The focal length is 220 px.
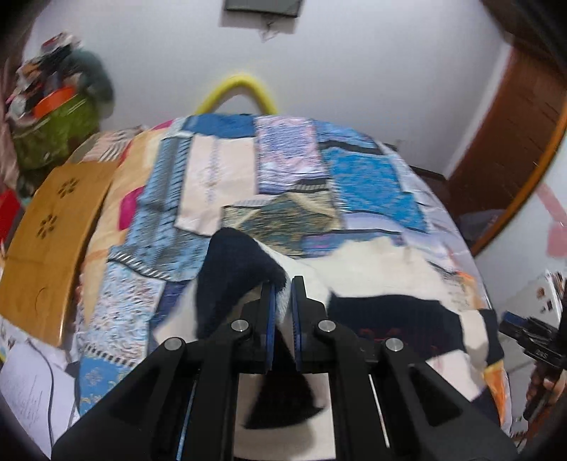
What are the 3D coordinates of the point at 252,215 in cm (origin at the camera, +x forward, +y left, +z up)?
(41.5, 6.0, 2.7)

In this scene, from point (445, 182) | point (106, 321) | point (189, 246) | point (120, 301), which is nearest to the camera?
point (106, 321)

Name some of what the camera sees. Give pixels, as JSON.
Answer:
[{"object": "yellow hoop", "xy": [240, 88]}, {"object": "brown cardboard sheet", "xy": [53, 230]}]

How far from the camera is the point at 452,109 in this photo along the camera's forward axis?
127.1 cm

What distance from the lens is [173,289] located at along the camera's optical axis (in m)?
0.28

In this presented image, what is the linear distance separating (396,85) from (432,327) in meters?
1.58

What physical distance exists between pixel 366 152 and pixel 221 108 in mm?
1003

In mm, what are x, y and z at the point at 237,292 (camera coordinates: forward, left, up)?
(130, 29, -39)

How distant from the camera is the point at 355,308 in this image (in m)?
0.24

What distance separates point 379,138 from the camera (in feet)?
4.96

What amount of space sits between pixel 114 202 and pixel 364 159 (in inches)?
25.31

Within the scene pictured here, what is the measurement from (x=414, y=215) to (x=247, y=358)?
54.6 centimetres

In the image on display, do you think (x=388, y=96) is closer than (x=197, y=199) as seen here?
No

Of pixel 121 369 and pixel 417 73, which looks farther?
pixel 417 73

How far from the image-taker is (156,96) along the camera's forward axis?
3.228 ft

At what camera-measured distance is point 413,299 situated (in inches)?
10.27

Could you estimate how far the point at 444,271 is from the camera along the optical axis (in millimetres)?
379

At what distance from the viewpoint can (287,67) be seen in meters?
1.02
